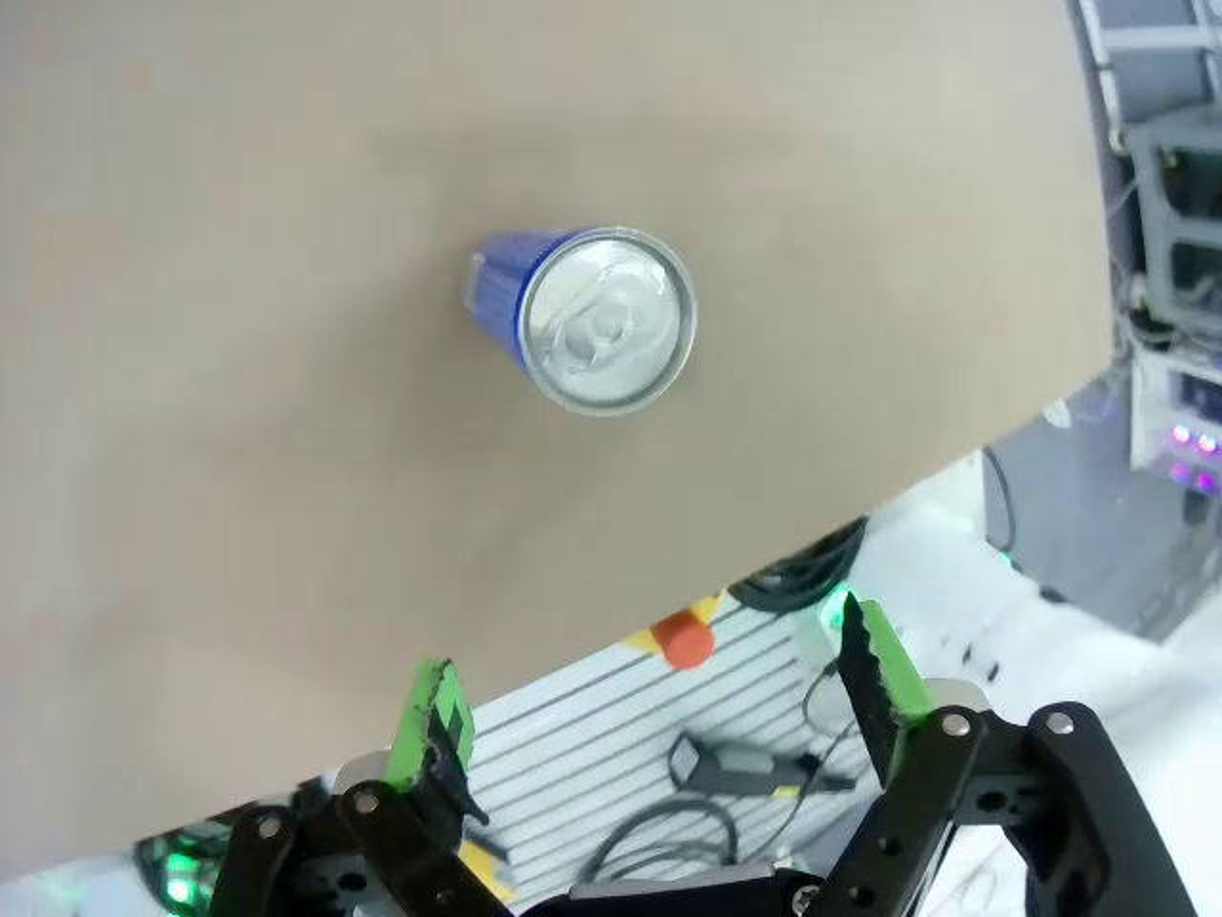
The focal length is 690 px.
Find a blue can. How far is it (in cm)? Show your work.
Location: (594, 321)
Edge pixels: (582, 230), (582, 413)
Size in the image = 413 − 230 = 183 px
Actual size ≈ 5.1 cm
Distance from the camera = focal length × actual size ÷ size in the image = 690 × 5.1 ÷ 183 = 19.2 cm
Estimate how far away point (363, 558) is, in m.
0.321
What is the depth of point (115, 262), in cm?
23.7
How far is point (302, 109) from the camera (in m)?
0.245
